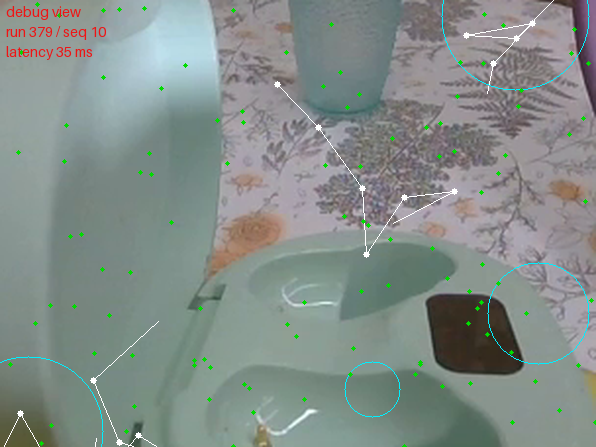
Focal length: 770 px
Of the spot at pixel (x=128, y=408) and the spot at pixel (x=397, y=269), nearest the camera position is the spot at pixel (x=128, y=408).
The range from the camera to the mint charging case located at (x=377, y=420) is 0.071 meters.
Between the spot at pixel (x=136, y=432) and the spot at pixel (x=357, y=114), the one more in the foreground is the spot at pixel (x=136, y=432).
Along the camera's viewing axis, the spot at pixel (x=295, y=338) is 0.077 meters out.
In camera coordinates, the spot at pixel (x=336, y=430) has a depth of 0.071 meters.
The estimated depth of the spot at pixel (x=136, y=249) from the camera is 0.086 meters.
